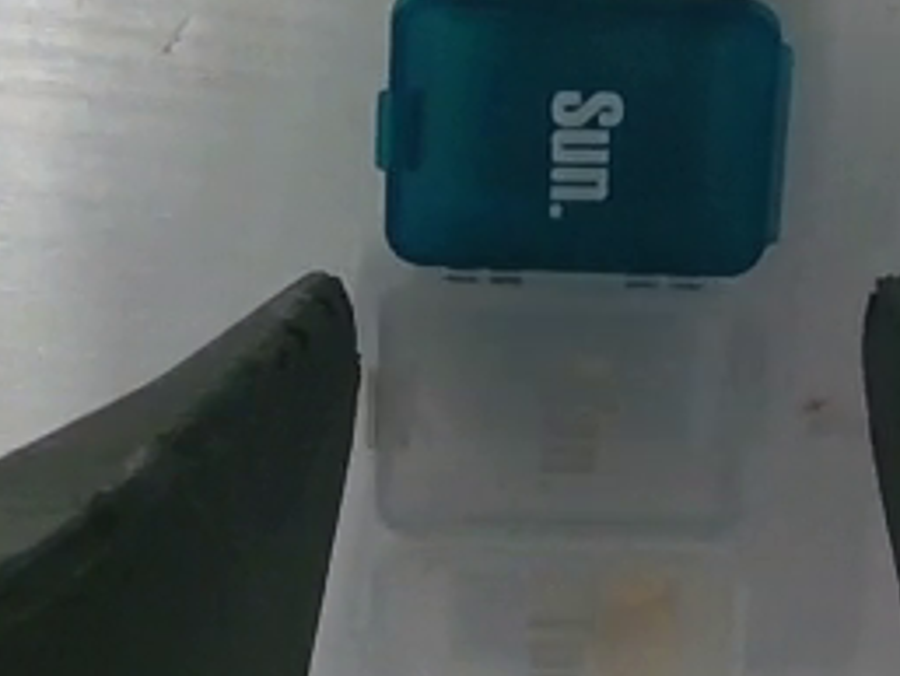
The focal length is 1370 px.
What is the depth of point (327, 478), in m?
0.139
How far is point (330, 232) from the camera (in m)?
0.157
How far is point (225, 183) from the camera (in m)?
0.155
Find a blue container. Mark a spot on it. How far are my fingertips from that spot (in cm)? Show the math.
Where the fingertips would meet: at (612, 308), depth ≈ 14.9 cm
Blue container: at (562, 127), depth ≈ 13.4 cm
Ahead = object depth − fingertip depth = 13.4 − 14.9 = -1.5 cm
Right of the fingertips ≈ -0.5 cm
Down from the fingertips ≈ -1.9 cm
Straight-line distance = √(ahead² + right² + down²) = √((-1.5)² + (-0.5)² + (-1.9)²) = 2.5 cm
